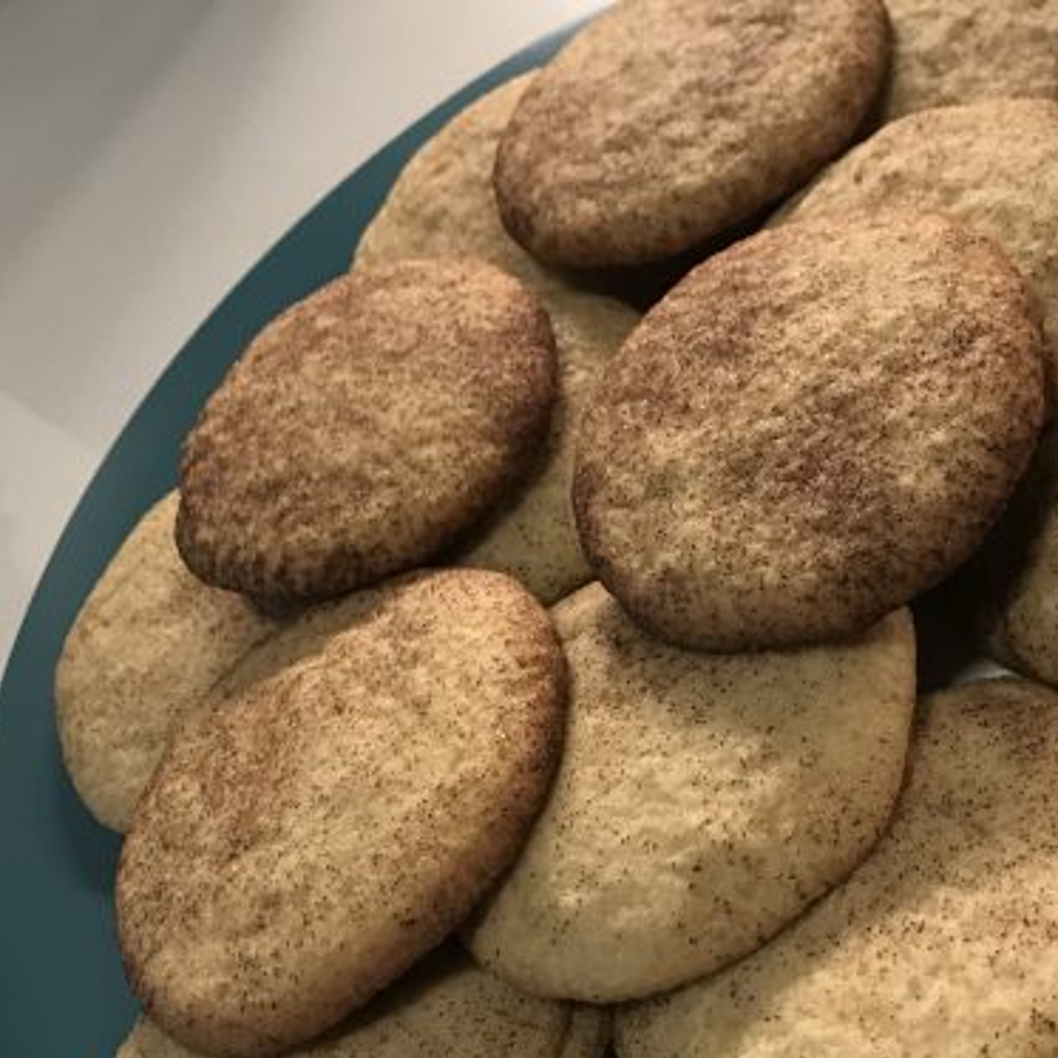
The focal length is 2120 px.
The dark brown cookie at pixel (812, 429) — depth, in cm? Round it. 29 cm.
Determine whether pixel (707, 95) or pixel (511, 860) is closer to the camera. Pixel (511, 860).
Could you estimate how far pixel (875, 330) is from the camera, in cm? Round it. 30 cm.
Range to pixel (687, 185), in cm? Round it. 34 cm.
